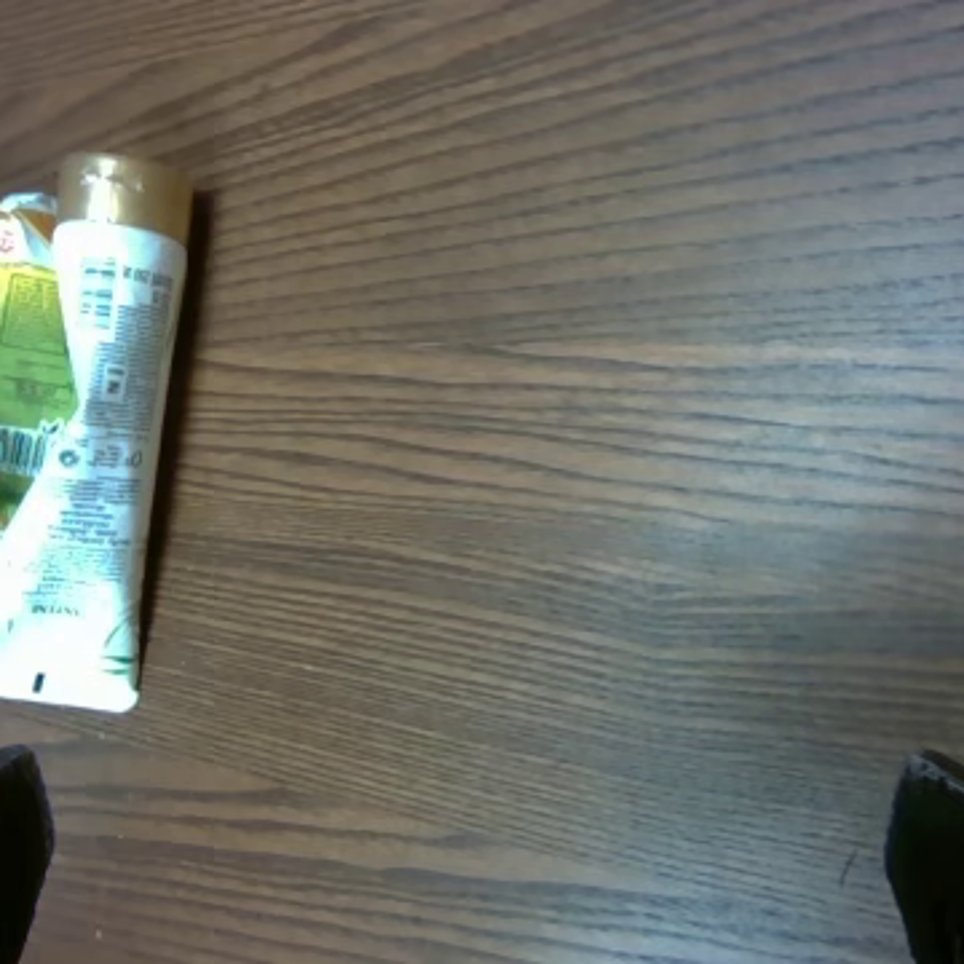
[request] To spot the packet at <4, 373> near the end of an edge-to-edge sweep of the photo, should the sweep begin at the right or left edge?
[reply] right
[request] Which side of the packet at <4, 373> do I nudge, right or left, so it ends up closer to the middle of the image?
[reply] left
